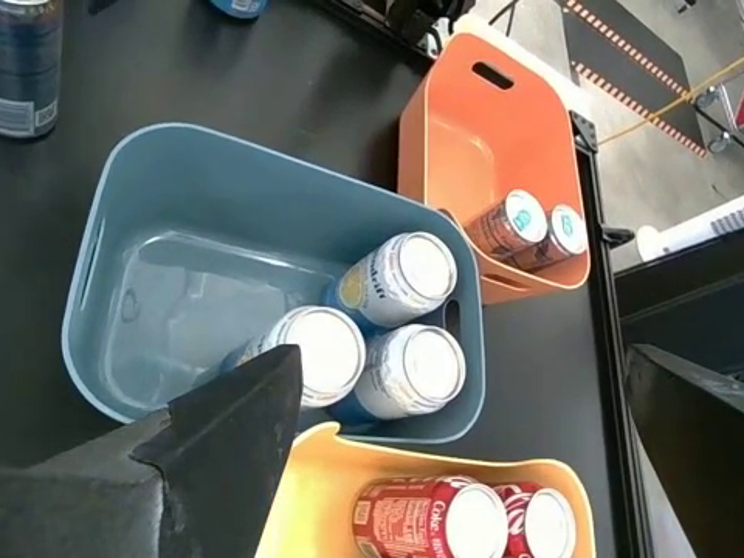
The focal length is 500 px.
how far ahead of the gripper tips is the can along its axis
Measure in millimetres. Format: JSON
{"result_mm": 229}
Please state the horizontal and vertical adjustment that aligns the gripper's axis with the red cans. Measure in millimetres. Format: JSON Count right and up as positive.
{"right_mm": 25, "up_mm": -211}
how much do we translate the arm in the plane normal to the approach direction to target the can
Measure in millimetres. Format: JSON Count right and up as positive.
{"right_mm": -257, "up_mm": 77}
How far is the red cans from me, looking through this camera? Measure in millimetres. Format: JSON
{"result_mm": 334}
